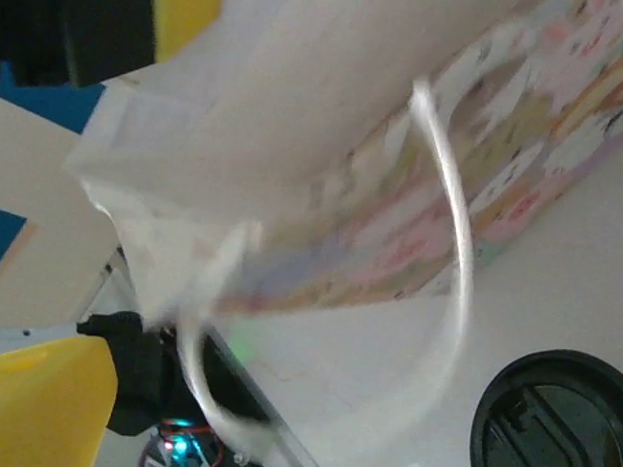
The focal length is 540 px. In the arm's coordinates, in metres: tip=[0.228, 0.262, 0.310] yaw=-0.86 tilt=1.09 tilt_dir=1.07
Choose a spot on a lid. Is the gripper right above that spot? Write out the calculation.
Lid: pixel (560, 433)
Spot straight below the gripper: (615, 431)
Gap right in the image ≈ -0.021 m
Gap up in the image ≈ 0.000 m
Image right, in the arm's axes = (cos(yaw), sin(yaw)) = (cos(-0.86), sin(-0.86)) = (0.652, -0.758)
Image up, in the arm's axes = (-sin(yaw), cos(yaw)) = (0.758, 0.652)
Move = gap right * image right + gap up * image up = -0.021 * (0.652, -0.758) + 0.000 * (0.758, 0.652) = (-0.014, 0.016) m
Goal = tip + move = (0.228, 0.262) + (-0.014, 0.016) = (0.214, 0.278) m
Distance to move = sqrt((-0.014)^2 + 0.016^2) = 0.021 m
Lined up (within 0.02 m)? 0.021 >= 0.02, so no
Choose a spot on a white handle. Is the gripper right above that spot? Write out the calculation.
White handle: pixel (336, 440)
Spot straight below the gripper: (615, 431)
Gap right in the image ≈ -0.243 m
Gap up in the image ≈ 0.009 m
Image right, in the arm's axes = (cos(yaw), sin(yaw)) = (cos(-0.86), sin(-0.86)) = (0.652, -0.758)
Image up, in the arm's axes = (-sin(yaw), cos(yaw)) = (0.758, 0.652)
Move = gap right * image right + gap up * image up = -0.243 * (0.652, -0.758) + 0.009 * (0.758, 0.652) = (-0.152, 0.190) m
Goal = tip + move = (0.228, 0.262) + (-0.152, 0.190) = (0.076, 0.452) m
Distance to move = sqrt((-0.152)^2 + 0.190^2) = 0.243 m
Lined up (within 0.02 m)? 0.243 >= 0.02, so no
